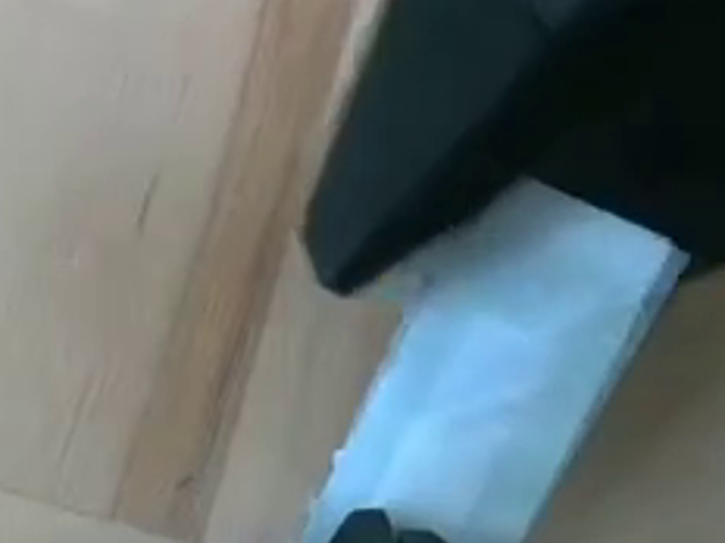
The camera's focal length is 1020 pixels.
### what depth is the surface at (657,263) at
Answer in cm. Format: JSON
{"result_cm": 10.3}

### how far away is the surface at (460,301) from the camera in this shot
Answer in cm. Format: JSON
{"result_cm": 10.2}

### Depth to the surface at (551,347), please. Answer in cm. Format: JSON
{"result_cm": 10.2}

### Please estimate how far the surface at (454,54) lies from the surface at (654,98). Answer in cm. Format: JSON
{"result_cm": 1.8}

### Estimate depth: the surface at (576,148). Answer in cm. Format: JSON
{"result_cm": 8.9}

